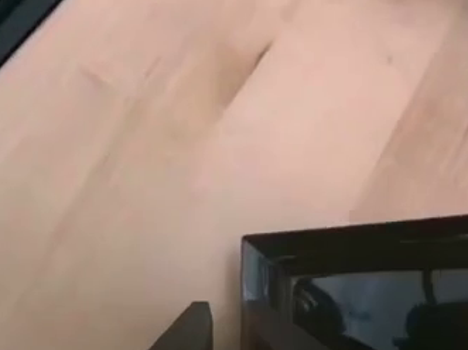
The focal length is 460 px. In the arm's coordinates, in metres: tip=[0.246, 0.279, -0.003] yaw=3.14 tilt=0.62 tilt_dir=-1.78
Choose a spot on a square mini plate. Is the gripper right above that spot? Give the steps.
Square mini plate: pixel (414, 294)
Going straight down, the gripper lands at: (221, 323)
Offset right in the picture ≈ 0.039 m
Offset up in the picture ≈ 0.005 m
Picture right, in the arm's axes = (cos(yaw), sin(yaw)) = (cos(3.14), sin(3.14)) = (-1.000, 0.002)
Picture up, in the arm's axes = (-sin(yaw), cos(yaw)) = (-0.002, -1.000)
Move = offset right · picture right + offset up · picture up = 0.039 · (-1.000, 0.002) + 0.005 · (-0.002, -1.000) = (-0.039, -0.005) m
New position = tip + move = (0.246, 0.279) + (-0.039, -0.005) = (0.207, 0.274) m
Distance to move = √((-0.039)² + (-0.005)²) = 0.039 m
Lined up (within 0.02 m)? 0.039 ≥ 0.02, so no
